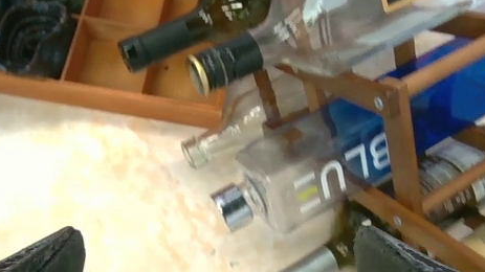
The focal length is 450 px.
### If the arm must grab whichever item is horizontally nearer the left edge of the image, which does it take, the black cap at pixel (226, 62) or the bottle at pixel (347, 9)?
the black cap

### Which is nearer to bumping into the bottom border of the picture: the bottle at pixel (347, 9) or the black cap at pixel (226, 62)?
the black cap

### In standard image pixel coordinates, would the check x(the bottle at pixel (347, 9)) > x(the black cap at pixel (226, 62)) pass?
yes

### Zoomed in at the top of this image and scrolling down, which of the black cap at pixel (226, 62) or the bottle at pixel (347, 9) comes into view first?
the bottle

